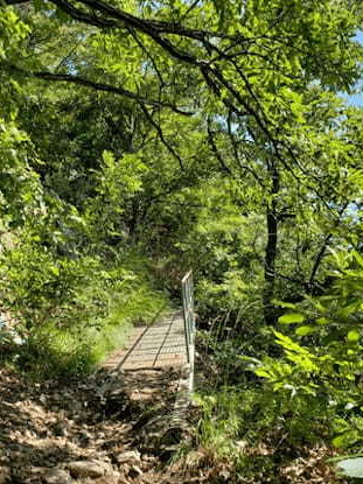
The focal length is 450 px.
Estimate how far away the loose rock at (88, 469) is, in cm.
355.5
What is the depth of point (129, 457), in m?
3.92
